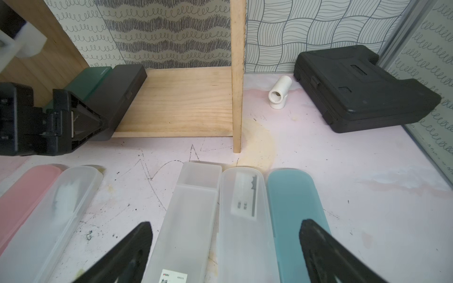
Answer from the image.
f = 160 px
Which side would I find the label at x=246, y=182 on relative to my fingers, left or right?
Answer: right
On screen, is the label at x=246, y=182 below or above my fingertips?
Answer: above
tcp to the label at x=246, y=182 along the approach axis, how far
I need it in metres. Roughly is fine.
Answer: 0.15 metres
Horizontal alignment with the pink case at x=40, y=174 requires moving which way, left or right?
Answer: left
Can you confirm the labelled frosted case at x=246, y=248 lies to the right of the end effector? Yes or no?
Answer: yes
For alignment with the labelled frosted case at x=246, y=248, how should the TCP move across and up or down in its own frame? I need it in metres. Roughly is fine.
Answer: right: 0.03 metres, down: 0.13 metres
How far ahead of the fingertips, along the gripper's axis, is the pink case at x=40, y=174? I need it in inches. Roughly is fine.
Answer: 7 inches
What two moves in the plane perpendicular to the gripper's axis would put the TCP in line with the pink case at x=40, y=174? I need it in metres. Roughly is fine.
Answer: left: 0.35 metres, down: 0.10 metres
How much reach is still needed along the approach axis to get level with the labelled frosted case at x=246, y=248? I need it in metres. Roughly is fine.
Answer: 0.07 metres
